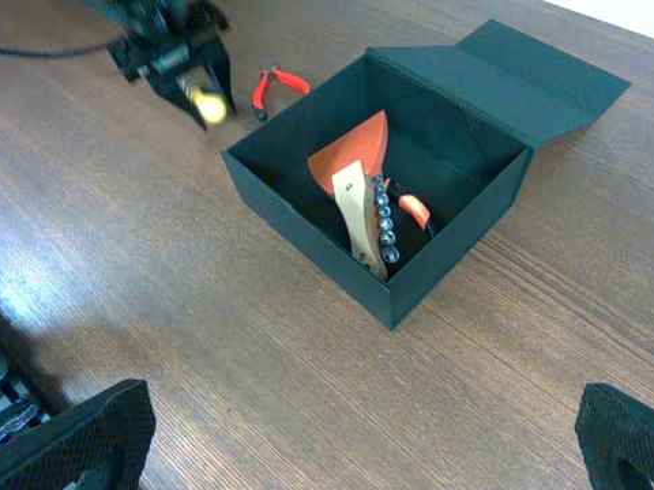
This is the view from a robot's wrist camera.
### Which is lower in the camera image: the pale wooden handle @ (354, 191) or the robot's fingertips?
the robot's fingertips

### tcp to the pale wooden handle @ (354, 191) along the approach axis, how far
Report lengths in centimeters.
31.8 cm

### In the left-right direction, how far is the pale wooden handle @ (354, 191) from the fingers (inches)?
left by 0.4 in

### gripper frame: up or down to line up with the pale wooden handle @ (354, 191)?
down

